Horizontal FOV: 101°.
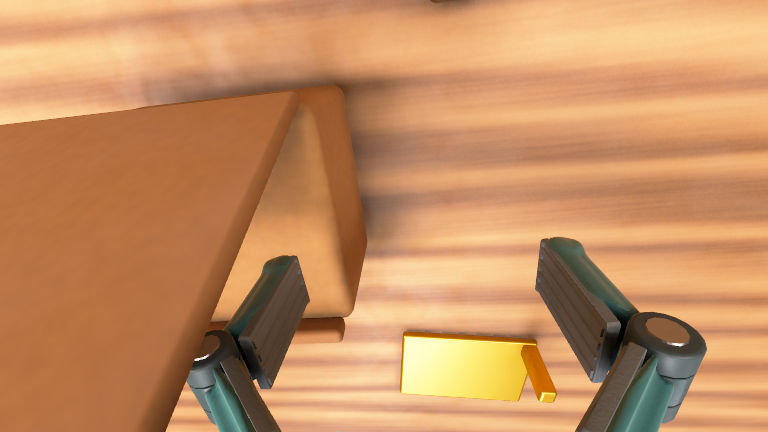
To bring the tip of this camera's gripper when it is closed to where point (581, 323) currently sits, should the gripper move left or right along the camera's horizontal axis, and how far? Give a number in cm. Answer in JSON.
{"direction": "right", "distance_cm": 4.6}

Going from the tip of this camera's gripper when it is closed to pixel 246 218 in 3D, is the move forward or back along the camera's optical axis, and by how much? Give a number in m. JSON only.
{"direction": "back", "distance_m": 0.048}

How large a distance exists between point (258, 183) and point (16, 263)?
62mm

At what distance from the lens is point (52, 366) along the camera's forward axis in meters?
0.061

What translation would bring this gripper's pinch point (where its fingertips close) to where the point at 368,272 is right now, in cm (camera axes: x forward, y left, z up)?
(15.5, 2.7, -2.8)

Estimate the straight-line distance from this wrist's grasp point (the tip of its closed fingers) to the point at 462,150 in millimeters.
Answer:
129

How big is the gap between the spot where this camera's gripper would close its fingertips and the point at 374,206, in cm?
13.0

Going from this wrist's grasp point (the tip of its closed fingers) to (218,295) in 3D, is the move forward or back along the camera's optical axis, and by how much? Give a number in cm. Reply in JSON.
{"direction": "back", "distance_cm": 6.3}

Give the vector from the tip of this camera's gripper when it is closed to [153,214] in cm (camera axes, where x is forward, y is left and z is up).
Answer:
(-4.6, 7.7, 2.3)

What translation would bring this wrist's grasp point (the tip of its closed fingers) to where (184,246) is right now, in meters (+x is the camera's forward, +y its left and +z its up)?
(-0.056, 0.062, 0.015)

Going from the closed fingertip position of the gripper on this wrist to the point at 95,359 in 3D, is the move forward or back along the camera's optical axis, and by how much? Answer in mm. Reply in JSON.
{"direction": "back", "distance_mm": 73}

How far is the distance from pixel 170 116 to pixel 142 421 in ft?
0.382

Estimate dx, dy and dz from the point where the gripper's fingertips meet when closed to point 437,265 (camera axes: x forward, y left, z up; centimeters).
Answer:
(14.7, -3.3, -2.1)

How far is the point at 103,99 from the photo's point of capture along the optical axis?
0.762 feet

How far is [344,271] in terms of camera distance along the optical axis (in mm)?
183

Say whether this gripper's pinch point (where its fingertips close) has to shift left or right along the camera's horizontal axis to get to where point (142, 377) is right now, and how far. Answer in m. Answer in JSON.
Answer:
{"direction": "left", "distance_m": 0.057}

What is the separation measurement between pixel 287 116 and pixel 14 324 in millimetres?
90

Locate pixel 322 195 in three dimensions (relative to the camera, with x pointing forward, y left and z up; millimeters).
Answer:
(159, 31, 10)

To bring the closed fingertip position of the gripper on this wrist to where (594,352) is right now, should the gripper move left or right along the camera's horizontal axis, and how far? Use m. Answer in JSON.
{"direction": "right", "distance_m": 0.047}

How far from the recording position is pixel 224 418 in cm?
8.0
